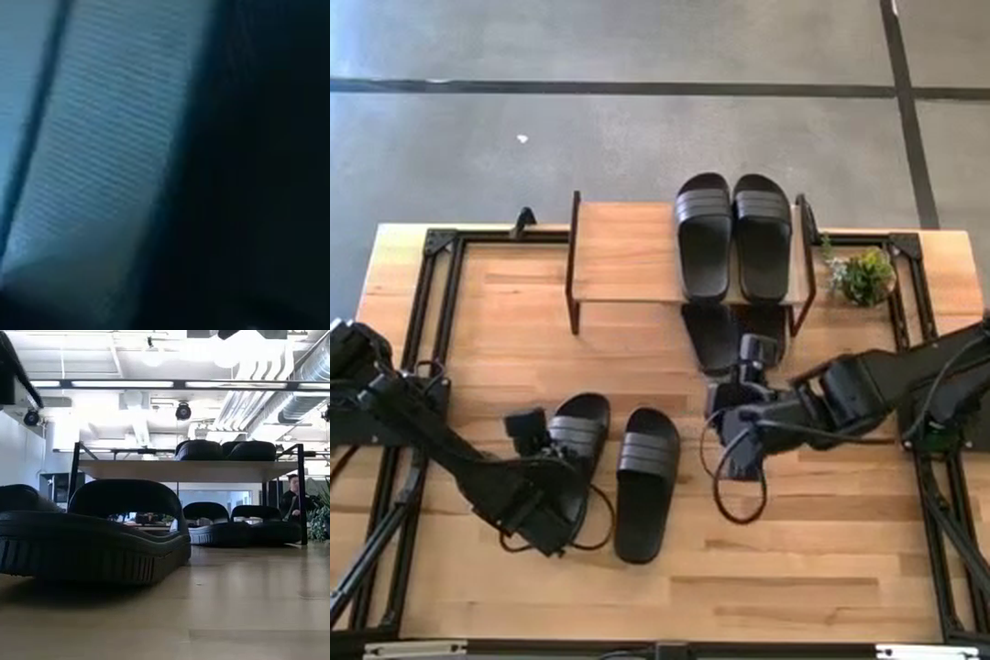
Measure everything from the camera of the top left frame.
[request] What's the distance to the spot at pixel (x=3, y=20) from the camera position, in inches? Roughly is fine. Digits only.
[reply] 4
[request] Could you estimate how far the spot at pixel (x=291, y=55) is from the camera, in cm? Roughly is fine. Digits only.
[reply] 10
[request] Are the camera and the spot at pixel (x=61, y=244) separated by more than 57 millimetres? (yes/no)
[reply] yes
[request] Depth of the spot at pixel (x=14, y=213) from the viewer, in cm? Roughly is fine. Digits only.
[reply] 10
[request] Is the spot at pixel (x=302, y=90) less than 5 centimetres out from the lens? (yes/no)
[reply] no
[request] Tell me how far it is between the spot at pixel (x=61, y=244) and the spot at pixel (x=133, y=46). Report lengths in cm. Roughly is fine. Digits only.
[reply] 3
